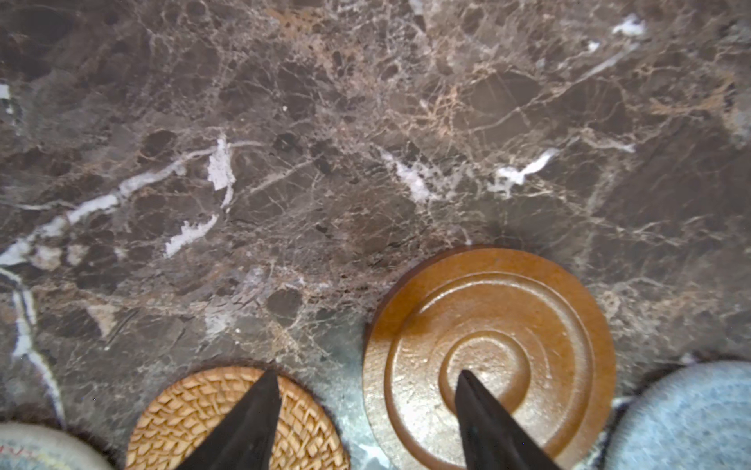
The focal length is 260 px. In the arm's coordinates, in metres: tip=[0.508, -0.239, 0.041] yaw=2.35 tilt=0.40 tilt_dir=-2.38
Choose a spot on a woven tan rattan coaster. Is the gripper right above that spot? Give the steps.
Woven tan rattan coaster: at (203, 407)
Where the gripper would land: (363, 357)
Offset right in the picture ≈ -0.073 m
Offset up in the picture ≈ -0.024 m
Picture right, in the arm's axes = (cos(yaw), sin(yaw)) = (cos(2.35), sin(2.35)) = (-0.703, 0.711)
Picture up, in the arm's axes = (-sin(yaw), cos(yaw)) = (-0.711, -0.703)
Move = offset right · picture right + offset up · picture up = -0.073 · (-0.703, 0.711) + (-0.024) · (-0.711, -0.703) = (0.068, -0.035) m
New position = tip + move = (0.508, -0.239) + (0.068, -0.035) = (0.576, -0.274) m
Length of the move = √(0.068² + (-0.035)²) = 0.076 m
Lined up (within 0.02 m)? 0.076 ≥ 0.02, so no
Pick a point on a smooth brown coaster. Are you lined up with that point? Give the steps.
Smooth brown coaster: at (488, 358)
Where the gripper would land: (363, 357)
Offset right in the picture ≈ 0.055 m
Offset up in the picture ≈ -0.001 m
Picture right, in the arm's axes = (cos(yaw), sin(yaw)) = (cos(2.35), sin(2.35)) = (-0.703, 0.711)
Picture up, in the arm's axes = (-sin(yaw), cos(yaw)) = (-0.711, -0.703)
Move = offset right · picture right + offset up · picture up = 0.055 · (-0.703, 0.711) + (-0.001) · (-0.711, -0.703) = (-0.038, 0.040) m
New position = tip + move = (0.508, -0.239) + (-0.038, 0.040) = (0.470, -0.199) m
Length of the move = √((-0.038)² + 0.040²) = 0.055 m
Lined up (within 0.02 m)? 0.055 ≥ 0.02, so no
